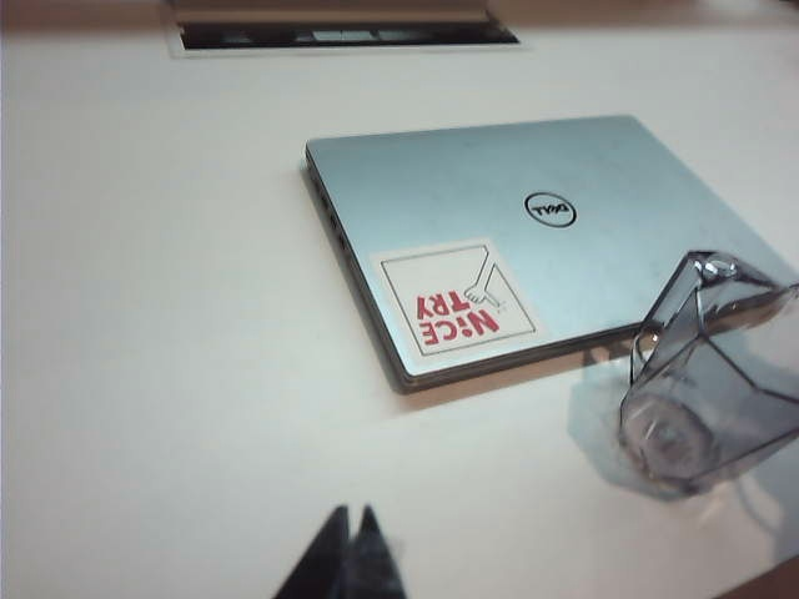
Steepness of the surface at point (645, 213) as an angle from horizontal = 1°
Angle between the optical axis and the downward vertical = 42°
